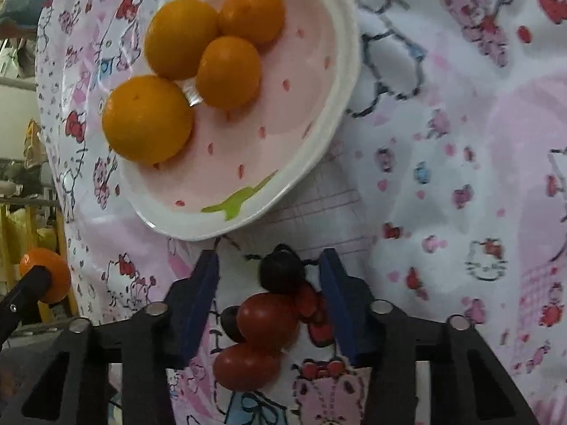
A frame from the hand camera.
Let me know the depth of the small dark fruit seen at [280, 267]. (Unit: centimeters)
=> approximately 13.2 centimeters
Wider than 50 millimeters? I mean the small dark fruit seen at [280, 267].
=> no
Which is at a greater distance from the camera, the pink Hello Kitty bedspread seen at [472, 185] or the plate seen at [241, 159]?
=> the plate
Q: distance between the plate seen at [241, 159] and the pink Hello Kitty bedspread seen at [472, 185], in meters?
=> approximately 0.124 meters
